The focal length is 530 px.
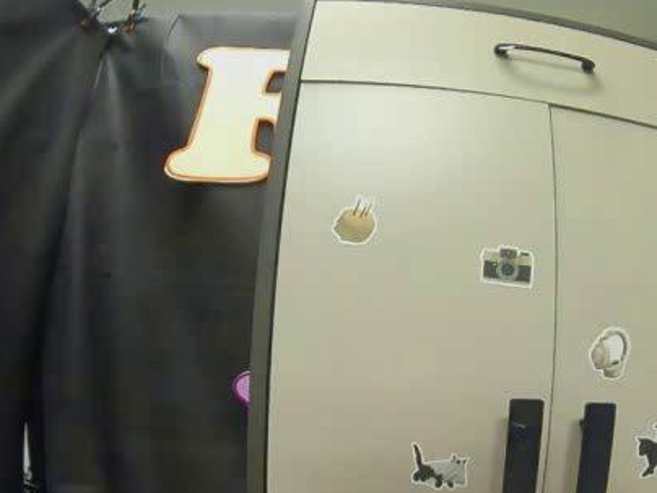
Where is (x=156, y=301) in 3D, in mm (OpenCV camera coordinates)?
(-271, 88, 787)

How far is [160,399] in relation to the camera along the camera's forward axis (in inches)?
29.49

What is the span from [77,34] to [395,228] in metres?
0.763

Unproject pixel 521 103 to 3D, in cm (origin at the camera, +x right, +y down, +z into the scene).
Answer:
(18.3, -17.1, 47.9)

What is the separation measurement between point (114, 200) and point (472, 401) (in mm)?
679

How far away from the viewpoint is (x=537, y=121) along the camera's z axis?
47.2cm

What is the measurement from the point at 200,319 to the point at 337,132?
438mm

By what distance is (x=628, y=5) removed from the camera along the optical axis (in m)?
1.698

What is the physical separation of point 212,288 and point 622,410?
23.69 inches

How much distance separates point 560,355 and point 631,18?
213.0 centimetres

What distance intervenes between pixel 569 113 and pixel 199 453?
2.389ft

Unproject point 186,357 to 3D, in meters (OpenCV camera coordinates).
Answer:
(-0.223, 0.185, 0.767)

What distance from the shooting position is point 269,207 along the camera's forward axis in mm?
462

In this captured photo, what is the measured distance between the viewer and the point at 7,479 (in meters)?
0.586

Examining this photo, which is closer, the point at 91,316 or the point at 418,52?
the point at 418,52

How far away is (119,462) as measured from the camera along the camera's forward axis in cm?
71.9

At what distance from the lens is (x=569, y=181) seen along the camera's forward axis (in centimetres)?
45.2

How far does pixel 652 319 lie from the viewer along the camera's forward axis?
16.11 inches

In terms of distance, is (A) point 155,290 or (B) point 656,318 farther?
(A) point 155,290

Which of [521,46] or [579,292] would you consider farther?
[521,46]

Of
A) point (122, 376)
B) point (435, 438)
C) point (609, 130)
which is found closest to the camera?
point (435, 438)

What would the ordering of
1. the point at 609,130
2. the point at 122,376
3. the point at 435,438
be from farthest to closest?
the point at 122,376
the point at 609,130
the point at 435,438

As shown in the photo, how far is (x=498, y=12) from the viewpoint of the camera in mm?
519
